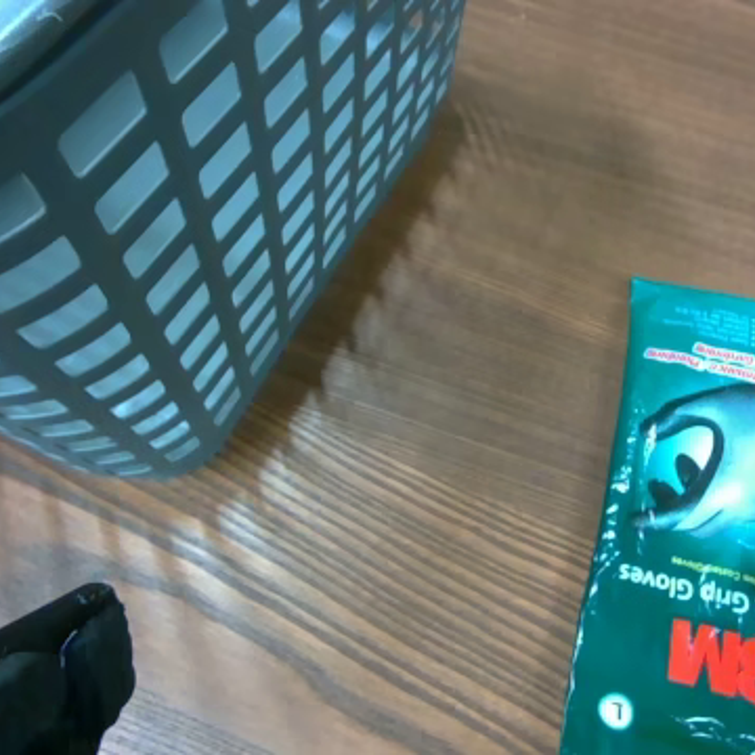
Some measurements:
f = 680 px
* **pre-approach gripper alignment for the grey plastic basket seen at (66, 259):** Left: 9.8 cm / up: 2.4 cm
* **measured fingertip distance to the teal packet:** 29.8 cm
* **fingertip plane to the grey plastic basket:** 9.6 cm
